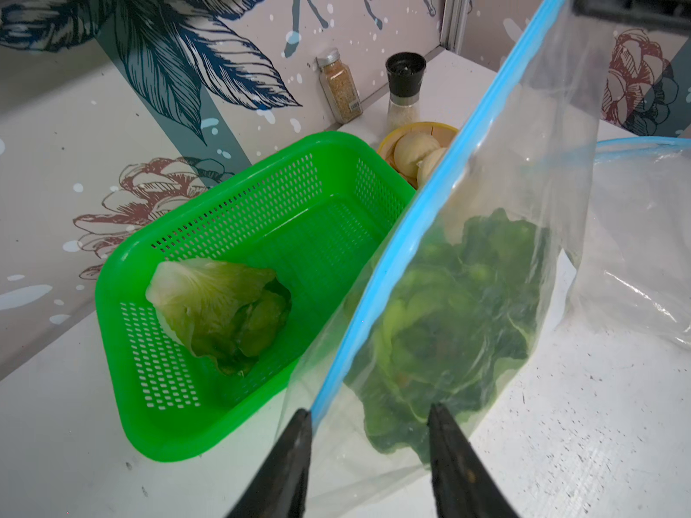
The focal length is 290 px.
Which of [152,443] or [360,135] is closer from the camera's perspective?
[152,443]

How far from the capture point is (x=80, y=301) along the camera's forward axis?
48.7cm

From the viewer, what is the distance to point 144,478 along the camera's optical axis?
35.0cm

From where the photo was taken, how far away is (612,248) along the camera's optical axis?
395 mm

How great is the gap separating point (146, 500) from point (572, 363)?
510mm

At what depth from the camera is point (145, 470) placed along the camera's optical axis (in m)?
0.353

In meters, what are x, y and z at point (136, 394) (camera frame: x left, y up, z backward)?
(0.202, -0.123, -0.300)

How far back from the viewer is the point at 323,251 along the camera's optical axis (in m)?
0.451

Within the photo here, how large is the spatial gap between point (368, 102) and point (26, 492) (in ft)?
2.476

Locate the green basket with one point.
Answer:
(141, 404)

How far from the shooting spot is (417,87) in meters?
0.452

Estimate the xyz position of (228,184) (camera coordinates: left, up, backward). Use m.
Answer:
(0.157, 0.096, -0.406)

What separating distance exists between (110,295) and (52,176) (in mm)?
169

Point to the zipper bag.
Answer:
(537,156)

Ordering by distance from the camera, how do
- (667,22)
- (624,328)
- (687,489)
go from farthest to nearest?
(624,328), (687,489), (667,22)

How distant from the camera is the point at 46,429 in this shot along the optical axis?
15.40 inches

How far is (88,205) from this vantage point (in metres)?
0.430

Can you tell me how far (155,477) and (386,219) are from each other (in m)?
0.404

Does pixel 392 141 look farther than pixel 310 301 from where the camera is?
Yes
